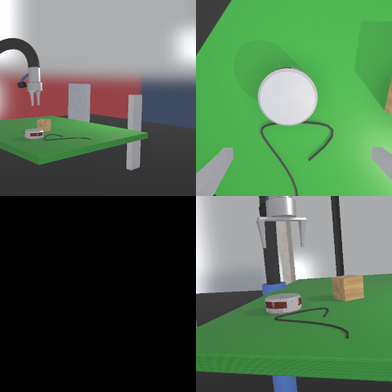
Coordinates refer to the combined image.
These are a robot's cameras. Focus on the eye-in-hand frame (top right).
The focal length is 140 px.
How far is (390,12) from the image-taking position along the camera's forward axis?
8.00 inches

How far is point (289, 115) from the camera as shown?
208 millimetres

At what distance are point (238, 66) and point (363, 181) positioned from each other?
0.31m

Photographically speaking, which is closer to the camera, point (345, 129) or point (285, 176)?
point (345, 129)

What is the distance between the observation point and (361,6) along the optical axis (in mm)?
201

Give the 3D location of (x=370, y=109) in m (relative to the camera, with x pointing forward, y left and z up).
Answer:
(0.242, -0.122, -0.018)

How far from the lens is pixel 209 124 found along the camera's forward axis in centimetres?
25.2

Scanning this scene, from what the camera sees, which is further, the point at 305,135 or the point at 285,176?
the point at 285,176

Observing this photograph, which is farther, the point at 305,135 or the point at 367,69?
the point at 305,135

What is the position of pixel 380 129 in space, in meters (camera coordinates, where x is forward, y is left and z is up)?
(0.252, -0.143, -0.053)

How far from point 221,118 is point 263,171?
13.2 centimetres

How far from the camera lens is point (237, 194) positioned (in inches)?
11.66

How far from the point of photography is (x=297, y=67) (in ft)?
0.73

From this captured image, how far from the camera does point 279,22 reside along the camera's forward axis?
20.6cm

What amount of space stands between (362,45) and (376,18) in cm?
3.7

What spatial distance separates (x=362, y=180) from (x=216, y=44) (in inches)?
13.75

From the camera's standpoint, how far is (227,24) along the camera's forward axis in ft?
0.68
